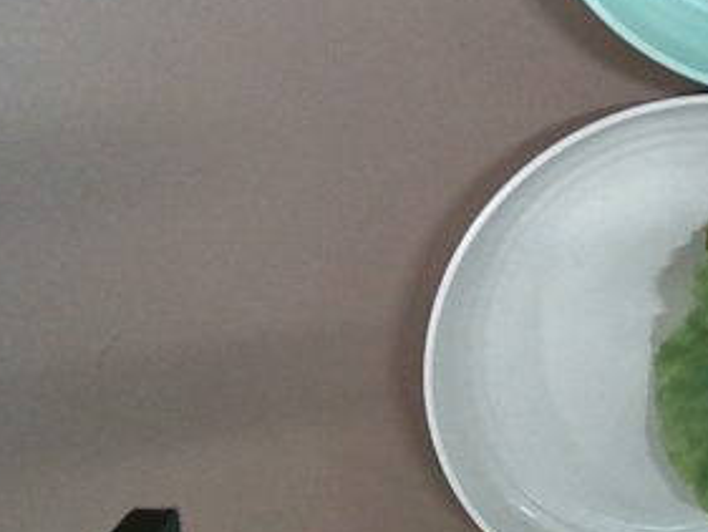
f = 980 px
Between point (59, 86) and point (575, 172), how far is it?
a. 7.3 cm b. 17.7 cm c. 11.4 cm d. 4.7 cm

b. 17.7 cm

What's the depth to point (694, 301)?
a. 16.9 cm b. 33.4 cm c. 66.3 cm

b. 33.4 cm

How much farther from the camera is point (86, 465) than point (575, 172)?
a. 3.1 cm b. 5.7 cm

b. 5.7 cm

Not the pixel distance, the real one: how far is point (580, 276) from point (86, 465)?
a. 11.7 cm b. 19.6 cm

b. 19.6 cm

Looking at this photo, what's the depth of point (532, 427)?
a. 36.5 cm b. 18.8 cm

a. 36.5 cm

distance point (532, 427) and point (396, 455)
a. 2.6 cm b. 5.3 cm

b. 5.3 cm

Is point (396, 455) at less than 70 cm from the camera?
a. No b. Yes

b. Yes

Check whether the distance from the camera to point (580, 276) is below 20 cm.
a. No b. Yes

a. No

